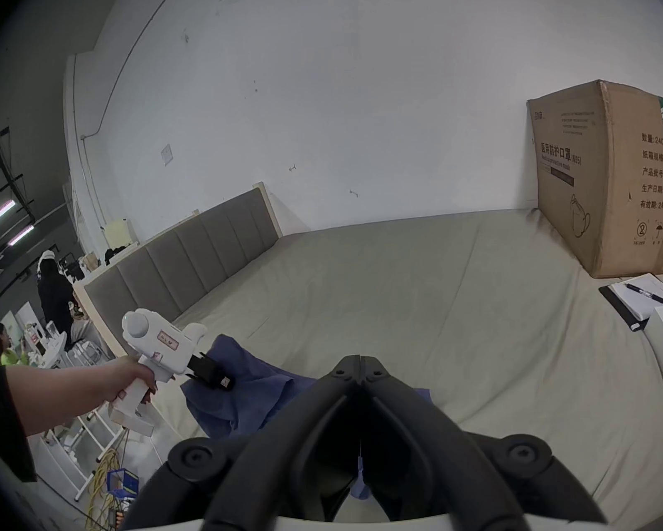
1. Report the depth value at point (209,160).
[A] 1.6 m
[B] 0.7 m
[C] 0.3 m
A
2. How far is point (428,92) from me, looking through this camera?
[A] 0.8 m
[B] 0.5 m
A
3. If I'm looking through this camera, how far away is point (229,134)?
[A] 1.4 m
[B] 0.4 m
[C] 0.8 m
A
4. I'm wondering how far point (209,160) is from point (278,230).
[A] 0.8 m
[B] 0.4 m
A
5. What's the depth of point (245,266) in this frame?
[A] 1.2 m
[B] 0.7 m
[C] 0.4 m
A
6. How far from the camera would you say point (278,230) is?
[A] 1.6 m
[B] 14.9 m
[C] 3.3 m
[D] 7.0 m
A
